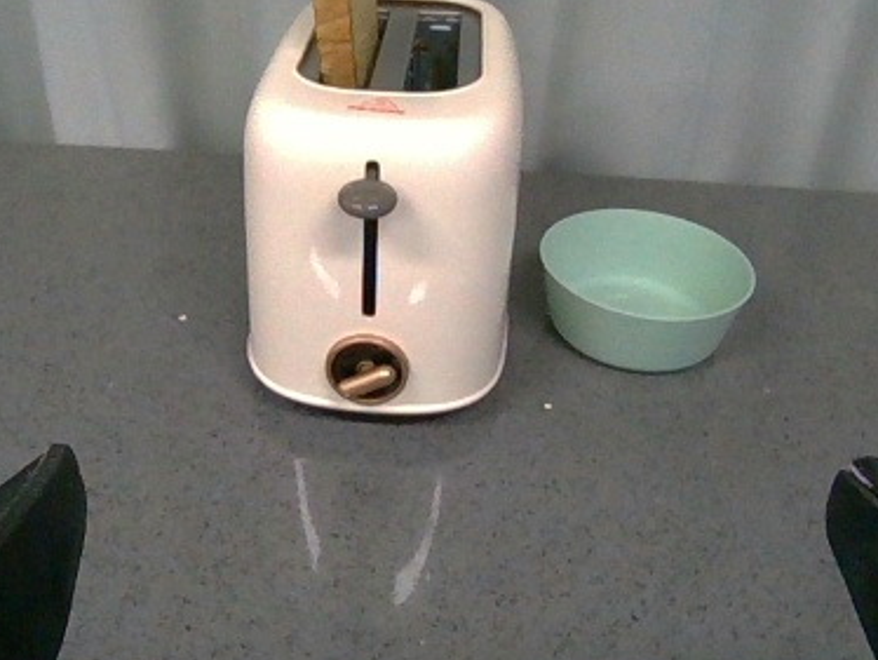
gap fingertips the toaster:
11.7 inches.
